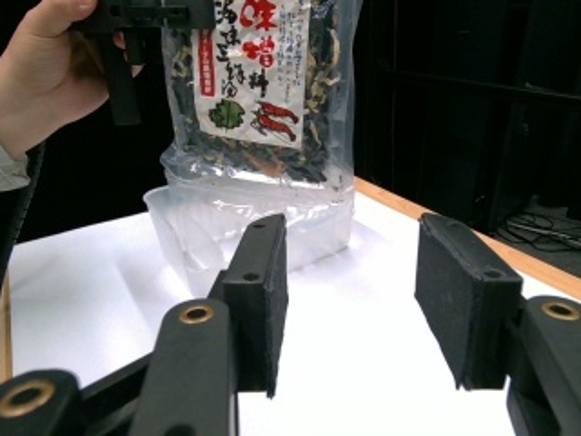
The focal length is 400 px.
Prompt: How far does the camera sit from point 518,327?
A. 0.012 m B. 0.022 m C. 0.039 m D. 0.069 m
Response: D

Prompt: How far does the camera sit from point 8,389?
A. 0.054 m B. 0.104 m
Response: A

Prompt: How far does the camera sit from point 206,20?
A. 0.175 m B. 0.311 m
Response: B

